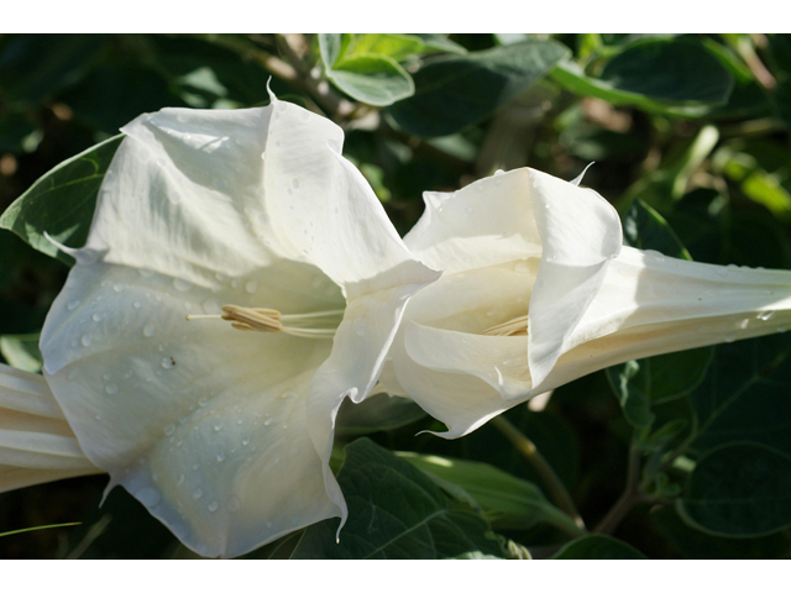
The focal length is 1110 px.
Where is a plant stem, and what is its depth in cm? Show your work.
Location: (539, 467)
Endpoints: (499, 415), (583, 528)
Apparent span = √((583 - 499)² + (528 - 415)²) = 141 px
True span ≈ 4.3 cm
Depth = focal length · true span / apparent span = 1110 · 4.3 / 141 = 33.9 cm
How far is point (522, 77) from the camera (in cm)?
33.3
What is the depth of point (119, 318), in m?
0.269
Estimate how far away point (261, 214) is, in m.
0.274
